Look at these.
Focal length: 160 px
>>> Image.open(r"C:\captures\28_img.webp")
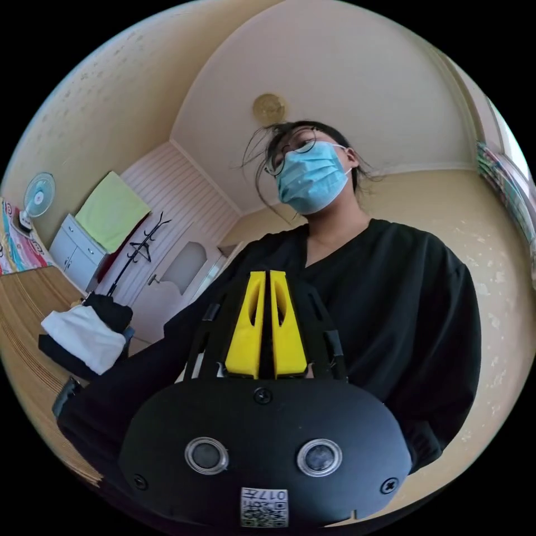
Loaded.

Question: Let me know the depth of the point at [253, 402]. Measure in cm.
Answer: Close to 4.4 cm.

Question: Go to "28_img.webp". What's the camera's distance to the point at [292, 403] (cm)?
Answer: The depth is 4.3 cm.

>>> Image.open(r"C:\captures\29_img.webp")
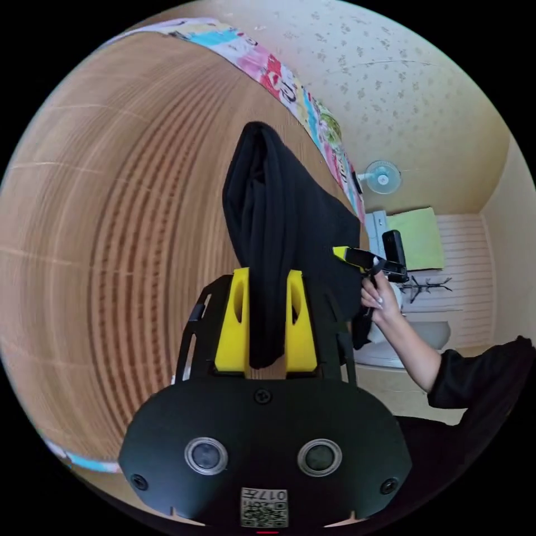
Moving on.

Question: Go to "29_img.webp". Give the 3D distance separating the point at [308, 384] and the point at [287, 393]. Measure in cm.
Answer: That's roughly 0.8 cm.

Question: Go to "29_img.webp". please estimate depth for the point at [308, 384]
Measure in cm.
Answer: Roughly 4.8 cm.

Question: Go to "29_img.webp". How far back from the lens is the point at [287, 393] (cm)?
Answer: I'd say 4.6 cm.

